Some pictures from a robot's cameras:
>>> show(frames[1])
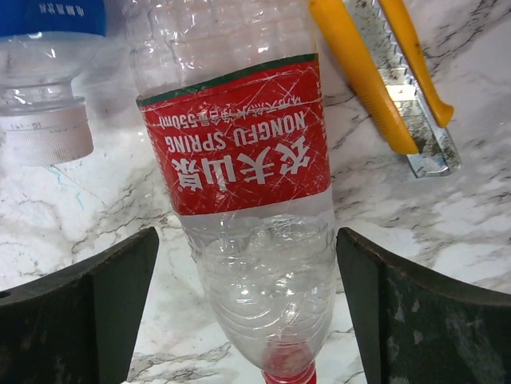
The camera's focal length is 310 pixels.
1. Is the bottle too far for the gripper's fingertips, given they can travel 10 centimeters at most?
Nope
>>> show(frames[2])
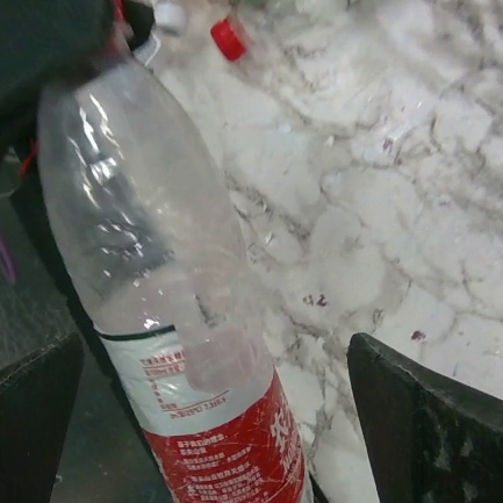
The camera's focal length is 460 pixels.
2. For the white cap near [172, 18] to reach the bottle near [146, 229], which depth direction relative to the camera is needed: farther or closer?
closer
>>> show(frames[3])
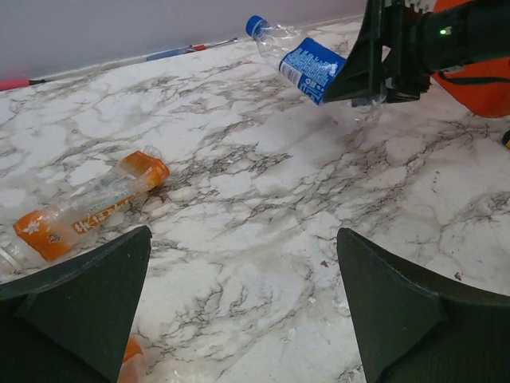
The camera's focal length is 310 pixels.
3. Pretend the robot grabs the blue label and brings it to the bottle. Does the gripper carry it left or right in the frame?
left
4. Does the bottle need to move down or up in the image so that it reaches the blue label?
up
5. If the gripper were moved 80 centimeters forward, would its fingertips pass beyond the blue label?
Yep
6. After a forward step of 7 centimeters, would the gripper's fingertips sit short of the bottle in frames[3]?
Yep
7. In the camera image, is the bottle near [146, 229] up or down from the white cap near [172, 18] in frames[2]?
down
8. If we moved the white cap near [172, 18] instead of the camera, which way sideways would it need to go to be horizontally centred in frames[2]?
right
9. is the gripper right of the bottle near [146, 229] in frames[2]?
Yep
